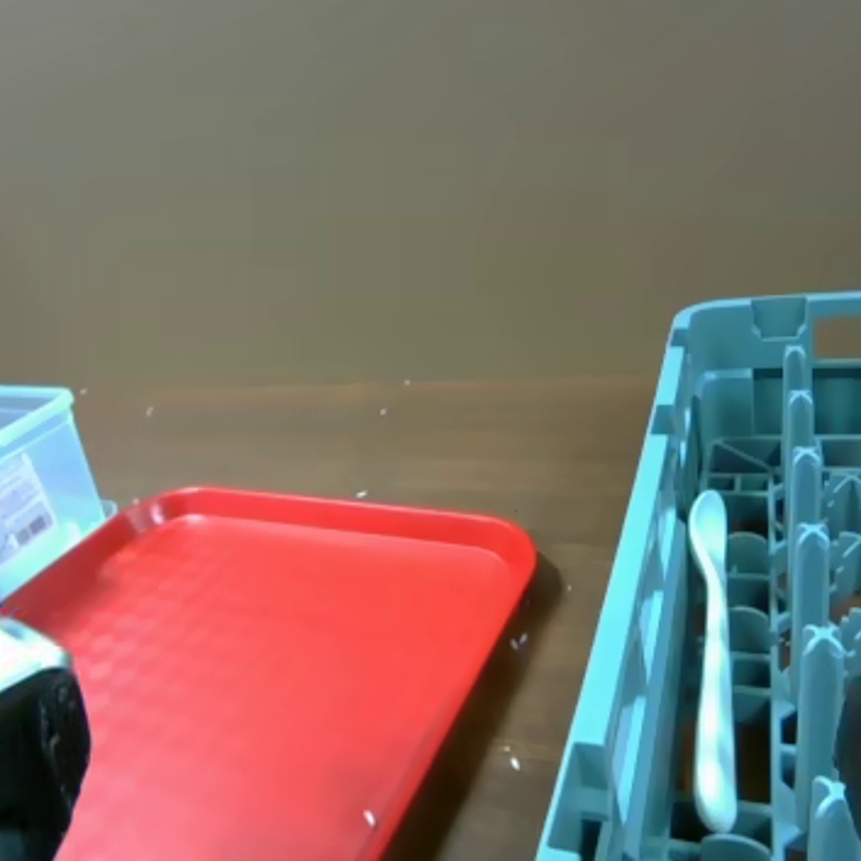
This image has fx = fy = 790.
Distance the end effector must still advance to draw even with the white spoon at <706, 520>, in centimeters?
Around 22.7 centimeters to go.
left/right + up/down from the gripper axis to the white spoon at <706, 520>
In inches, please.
It's 4.1 inches to the right and 4.5 inches down in the gripper's frame.
